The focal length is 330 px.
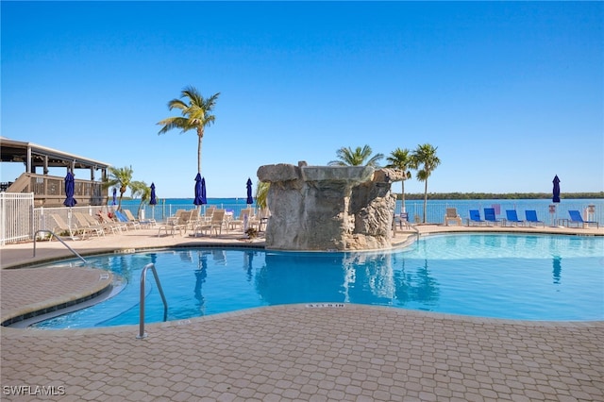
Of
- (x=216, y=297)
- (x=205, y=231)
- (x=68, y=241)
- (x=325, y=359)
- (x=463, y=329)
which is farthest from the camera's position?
(x=205, y=231)

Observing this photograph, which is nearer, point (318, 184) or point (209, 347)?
point (209, 347)

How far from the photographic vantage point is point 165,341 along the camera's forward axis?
358 cm

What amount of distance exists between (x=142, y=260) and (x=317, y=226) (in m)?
5.36

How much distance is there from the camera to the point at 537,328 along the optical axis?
3.92 metres

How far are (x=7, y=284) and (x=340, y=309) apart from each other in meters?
6.19

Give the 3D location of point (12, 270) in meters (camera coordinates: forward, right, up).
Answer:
(7.46, -6.48, -1.55)

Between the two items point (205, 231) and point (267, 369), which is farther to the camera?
point (205, 231)

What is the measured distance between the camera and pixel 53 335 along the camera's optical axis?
3768mm

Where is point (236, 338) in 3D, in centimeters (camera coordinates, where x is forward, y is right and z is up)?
(366, -72, -151)

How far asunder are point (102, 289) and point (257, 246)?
6067 mm

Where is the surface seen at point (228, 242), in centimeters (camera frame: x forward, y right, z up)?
(1259, -276, -155)

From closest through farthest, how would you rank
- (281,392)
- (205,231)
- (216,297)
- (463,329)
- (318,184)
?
(281,392), (463,329), (216,297), (318,184), (205,231)

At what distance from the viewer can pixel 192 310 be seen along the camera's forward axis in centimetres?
581

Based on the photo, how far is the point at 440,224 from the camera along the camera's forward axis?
20.3m

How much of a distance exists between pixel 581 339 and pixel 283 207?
27.1ft

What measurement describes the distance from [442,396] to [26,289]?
677 cm

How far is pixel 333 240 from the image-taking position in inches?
418

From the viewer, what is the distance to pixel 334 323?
164 inches

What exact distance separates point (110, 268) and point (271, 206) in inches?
193

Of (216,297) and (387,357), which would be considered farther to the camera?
(216,297)

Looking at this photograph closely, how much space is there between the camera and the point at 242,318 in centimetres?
435

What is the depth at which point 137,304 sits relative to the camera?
5996 mm
